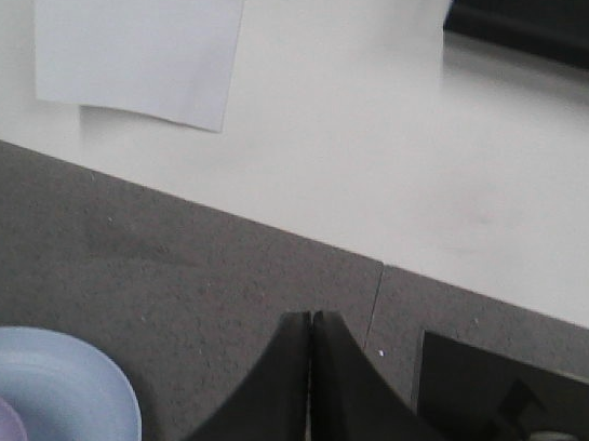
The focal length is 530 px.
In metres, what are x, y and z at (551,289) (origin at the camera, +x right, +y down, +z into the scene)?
(0.303, 0.081, 0.623)

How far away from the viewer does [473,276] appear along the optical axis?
2.118ft

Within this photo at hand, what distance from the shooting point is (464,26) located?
453 millimetres

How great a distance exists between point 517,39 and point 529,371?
34.2 cm

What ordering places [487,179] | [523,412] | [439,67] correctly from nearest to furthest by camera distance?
[523,412] → [439,67] → [487,179]

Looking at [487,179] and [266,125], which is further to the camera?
[266,125]

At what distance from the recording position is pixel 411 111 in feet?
1.891

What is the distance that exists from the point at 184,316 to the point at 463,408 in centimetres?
28.6

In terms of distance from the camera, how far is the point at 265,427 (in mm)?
73

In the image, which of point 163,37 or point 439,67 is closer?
point 439,67

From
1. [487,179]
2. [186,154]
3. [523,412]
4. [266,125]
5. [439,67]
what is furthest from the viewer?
[186,154]

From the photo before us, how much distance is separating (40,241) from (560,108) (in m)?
0.563

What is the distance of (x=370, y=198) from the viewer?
0.639 meters

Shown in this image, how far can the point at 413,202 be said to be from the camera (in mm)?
624

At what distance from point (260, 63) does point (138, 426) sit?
15.48 inches

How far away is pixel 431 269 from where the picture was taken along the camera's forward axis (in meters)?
0.659

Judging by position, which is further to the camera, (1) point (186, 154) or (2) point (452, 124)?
(1) point (186, 154)

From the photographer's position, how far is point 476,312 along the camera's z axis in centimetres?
63.8

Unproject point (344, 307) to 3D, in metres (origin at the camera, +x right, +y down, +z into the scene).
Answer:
(0.057, 0.098, 0.601)

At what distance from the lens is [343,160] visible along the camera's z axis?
62.7cm

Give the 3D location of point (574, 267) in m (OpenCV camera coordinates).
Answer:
(0.319, 0.054, 0.602)

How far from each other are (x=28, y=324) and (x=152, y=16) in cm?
33.9

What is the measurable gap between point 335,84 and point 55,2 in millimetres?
303
